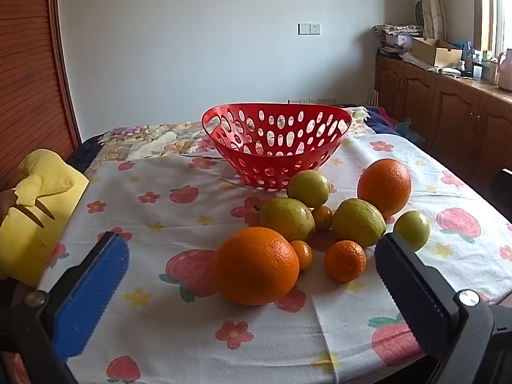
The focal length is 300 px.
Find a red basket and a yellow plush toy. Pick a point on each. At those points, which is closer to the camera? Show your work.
Red basket: at (267, 142), depth: about 58.5 cm
Yellow plush toy: at (19, 233), depth: about 43.7 cm
Comparison: 43.7 < 58.5
Closer to the camera: yellow plush toy
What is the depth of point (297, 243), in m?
0.317
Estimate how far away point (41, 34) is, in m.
0.890
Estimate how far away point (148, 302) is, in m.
0.276
